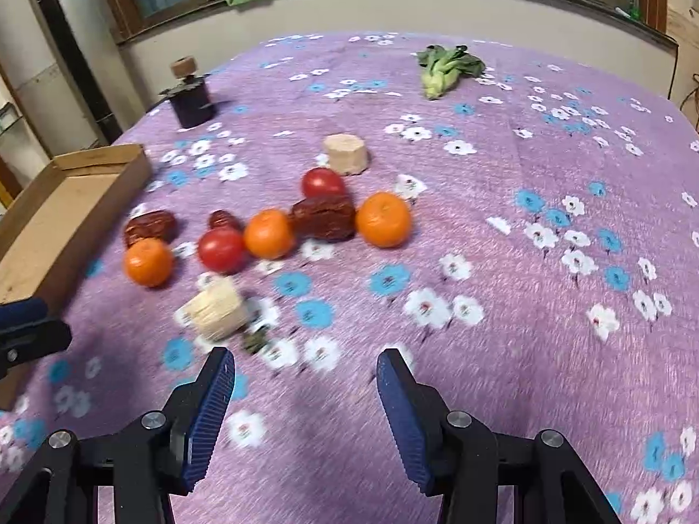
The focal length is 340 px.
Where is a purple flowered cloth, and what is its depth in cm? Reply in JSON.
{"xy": [556, 288], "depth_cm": 15.7}
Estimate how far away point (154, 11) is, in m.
1.452
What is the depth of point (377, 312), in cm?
17.8
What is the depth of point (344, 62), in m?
0.444
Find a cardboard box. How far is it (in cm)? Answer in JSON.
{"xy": [41, 246], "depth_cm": 29.8}
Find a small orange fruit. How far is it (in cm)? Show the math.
Pixel: (383, 221)
Endpoints: (362, 204), (407, 237)
Size in pixels = sqrt((407 - 362)^2 + (237 - 204)^2) = 56 px
Actual size: about 3.3 cm
Depth = focal length * actual size / size in pixels = 340 * 3.3 / 56 = 20.0 cm
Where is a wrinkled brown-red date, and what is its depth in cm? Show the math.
Pixel: (323, 216)
Endpoints: (290, 218), (354, 218)
Size in pixels = 354 - 290 = 64 px
Actual size: about 4.0 cm
Depth = focal length * actual size / size in pixels = 340 * 4.0 / 64 = 21.2 cm
